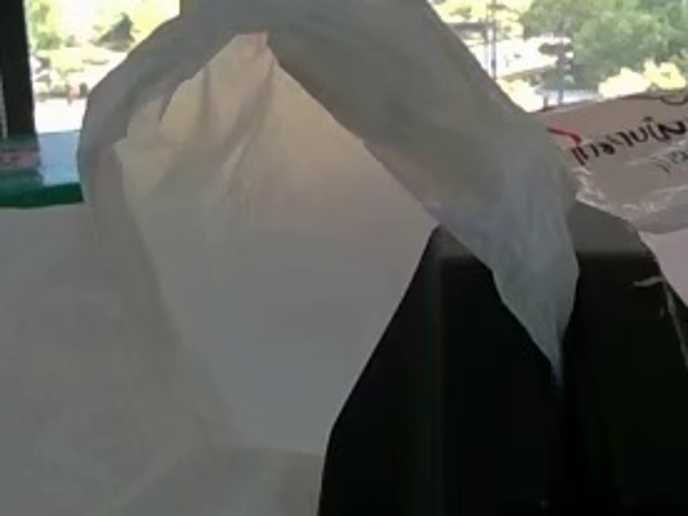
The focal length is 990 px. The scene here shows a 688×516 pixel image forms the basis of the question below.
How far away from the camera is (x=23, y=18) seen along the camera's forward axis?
2.414ft

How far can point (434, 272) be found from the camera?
7.4 centimetres

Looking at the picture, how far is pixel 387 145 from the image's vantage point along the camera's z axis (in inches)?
3.22

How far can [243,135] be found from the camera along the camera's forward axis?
13.1cm

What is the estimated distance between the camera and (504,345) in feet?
0.225

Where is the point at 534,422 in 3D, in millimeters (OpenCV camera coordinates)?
(13, 11, 65)

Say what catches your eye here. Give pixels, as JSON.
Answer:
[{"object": "bag", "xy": [370, 61]}]

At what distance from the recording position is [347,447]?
6.6cm

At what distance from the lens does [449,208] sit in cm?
7.6

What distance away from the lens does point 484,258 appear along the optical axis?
0.241ft
